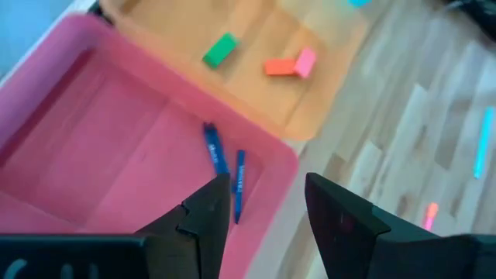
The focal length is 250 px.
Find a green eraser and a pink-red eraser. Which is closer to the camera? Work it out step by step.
Green eraser: at (226, 43), depth ≈ 31.0 cm
Pink-red eraser: at (305, 61), depth ≈ 34.1 cm
Comparison: 31.0 < 34.1
Closer to the camera: green eraser
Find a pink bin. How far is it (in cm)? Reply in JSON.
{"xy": [105, 162], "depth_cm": 26.6}
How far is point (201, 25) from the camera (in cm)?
30.9
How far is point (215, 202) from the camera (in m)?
0.076
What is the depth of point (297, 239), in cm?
32.9
